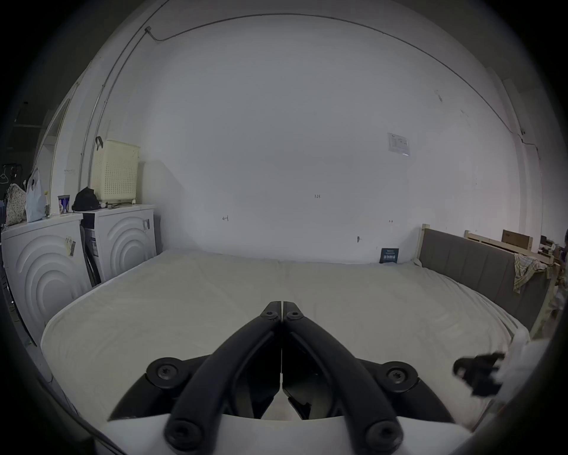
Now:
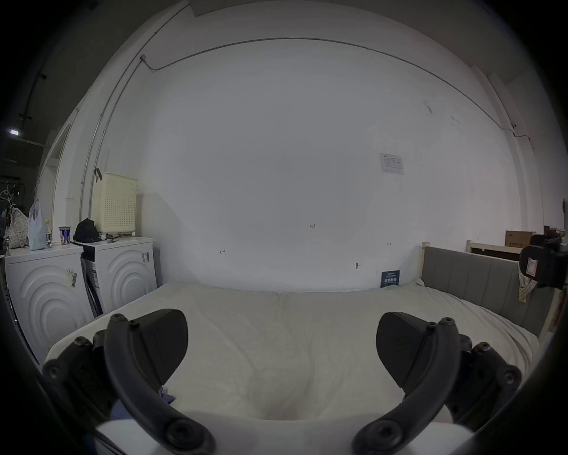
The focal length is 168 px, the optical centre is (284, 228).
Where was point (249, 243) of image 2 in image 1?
[253, 210]
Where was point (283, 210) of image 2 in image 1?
[289, 178]
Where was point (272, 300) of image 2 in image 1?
[274, 267]
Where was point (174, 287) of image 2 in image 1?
[175, 254]
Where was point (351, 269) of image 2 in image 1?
[352, 242]
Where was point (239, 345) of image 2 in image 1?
[244, 308]
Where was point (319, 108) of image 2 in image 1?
[330, 83]
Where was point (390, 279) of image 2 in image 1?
[389, 256]
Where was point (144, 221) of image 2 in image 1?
[145, 188]
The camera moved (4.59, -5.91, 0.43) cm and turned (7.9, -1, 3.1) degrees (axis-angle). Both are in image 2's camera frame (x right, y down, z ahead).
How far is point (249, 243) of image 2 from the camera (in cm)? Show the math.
In image 1: (253, 210)
Lens distortion: small
Corrected for the turn = (253, 210) rotated by (-7.9, 1, -3.1) degrees = (256, 235)
Parallax in y = 235 − 243 = -8 px, too small to triangulate
Estimated depth ≈ 116.2 cm
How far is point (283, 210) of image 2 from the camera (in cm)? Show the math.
In image 1: (289, 178)
Lens distortion: small
Corrected for the turn = (289, 178) rotated by (-7.9, 1, -3.1) degrees = (290, 202)
Parallax in y = 202 − 210 = -8 px, too small to triangulate
Estimated depth ≈ 115.1 cm
